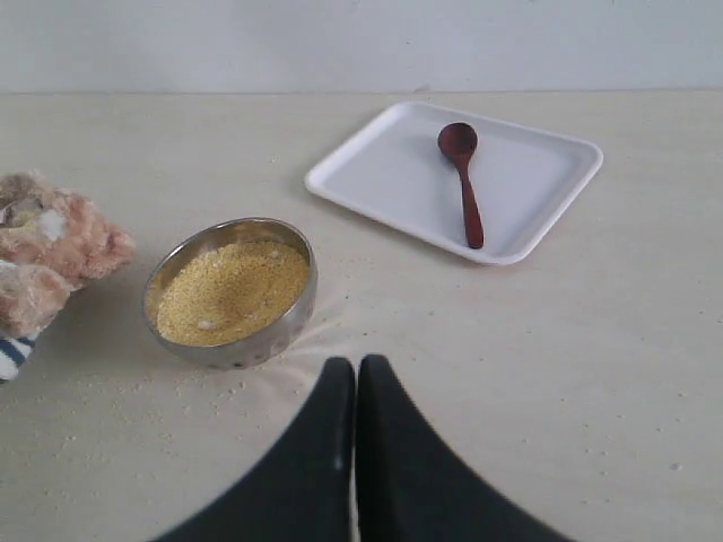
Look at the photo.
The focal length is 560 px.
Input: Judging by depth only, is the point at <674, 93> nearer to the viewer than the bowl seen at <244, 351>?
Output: no
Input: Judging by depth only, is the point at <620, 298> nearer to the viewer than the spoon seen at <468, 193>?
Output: yes
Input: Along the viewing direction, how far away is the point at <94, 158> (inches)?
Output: 29.4
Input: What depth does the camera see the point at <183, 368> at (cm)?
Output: 46.4
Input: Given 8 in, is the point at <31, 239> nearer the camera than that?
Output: no
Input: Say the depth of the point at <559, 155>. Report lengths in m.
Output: 0.571
